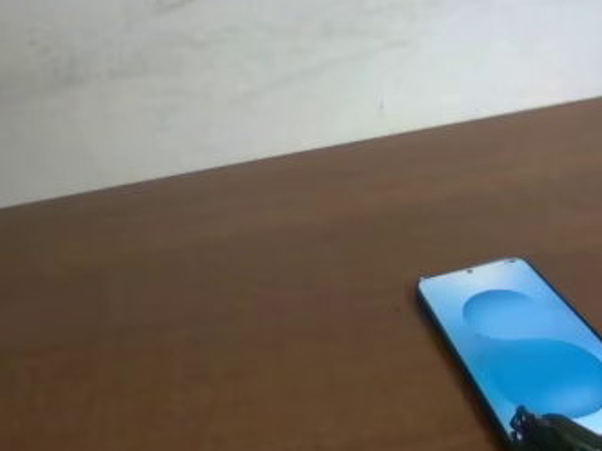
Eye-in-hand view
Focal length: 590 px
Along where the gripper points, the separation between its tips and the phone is 17.9 centimeters.
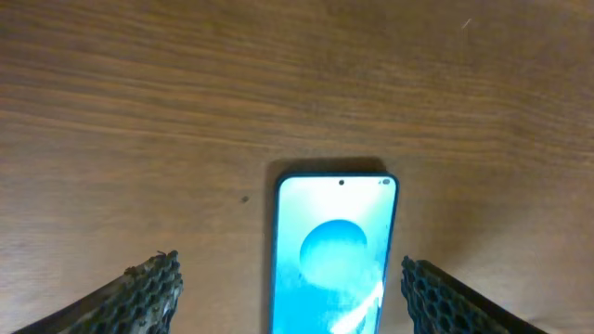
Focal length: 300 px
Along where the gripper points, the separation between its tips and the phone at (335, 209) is 7.9 centimeters.
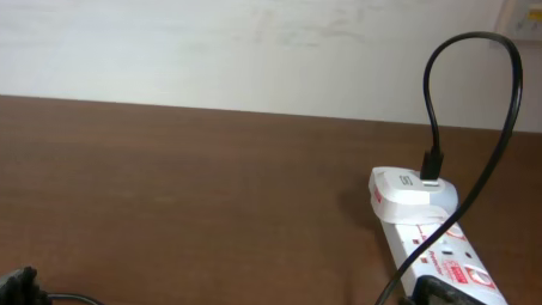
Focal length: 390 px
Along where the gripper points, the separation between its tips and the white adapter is 22.0 centimeters.
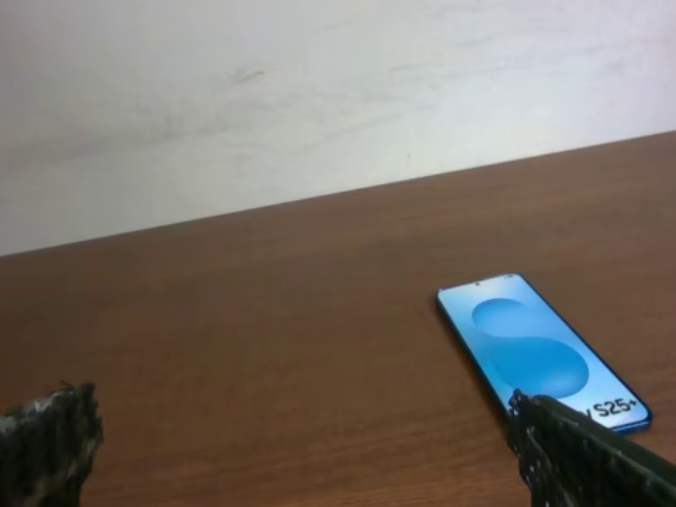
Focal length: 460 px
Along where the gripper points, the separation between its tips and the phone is 17.3 centimeters.
